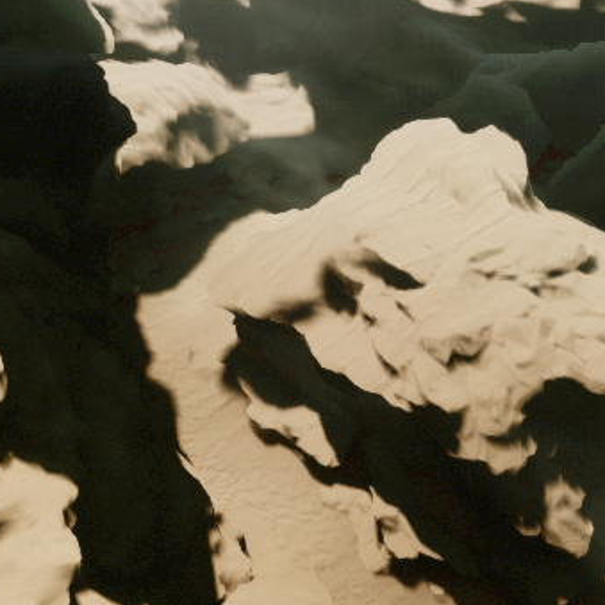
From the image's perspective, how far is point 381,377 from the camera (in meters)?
18.9

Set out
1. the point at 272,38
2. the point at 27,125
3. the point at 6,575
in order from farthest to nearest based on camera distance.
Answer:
the point at 272,38 → the point at 27,125 → the point at 6,575

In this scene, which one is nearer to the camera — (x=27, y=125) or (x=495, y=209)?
(x=27, y=125)

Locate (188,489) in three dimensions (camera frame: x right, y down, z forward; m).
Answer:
(-2.88, 4.65, 13.83)

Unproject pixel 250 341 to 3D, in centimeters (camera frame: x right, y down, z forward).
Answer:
(-217, 158, 2262)

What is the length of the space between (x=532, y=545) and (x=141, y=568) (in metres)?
11.4

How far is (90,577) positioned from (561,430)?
14.6 meters

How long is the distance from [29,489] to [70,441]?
1.83 m

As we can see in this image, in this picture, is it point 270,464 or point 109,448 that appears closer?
point 109,448

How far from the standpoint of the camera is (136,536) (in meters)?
11.2

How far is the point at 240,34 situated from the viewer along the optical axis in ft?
139

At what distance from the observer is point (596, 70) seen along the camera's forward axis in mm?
55169

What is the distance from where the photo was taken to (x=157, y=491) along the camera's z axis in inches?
497

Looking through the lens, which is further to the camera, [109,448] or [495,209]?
[495,209]

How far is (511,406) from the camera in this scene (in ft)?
59.2

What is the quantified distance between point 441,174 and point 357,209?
4.26 metres

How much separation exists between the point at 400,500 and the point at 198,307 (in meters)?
12.8

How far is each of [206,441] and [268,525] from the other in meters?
3.92

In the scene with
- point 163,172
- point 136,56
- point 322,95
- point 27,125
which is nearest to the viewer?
point 27,125

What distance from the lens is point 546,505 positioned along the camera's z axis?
57.5ft

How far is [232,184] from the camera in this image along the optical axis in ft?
120

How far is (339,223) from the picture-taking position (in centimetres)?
2234

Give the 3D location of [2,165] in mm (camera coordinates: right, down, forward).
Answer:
(-9835, -4484, 17680)
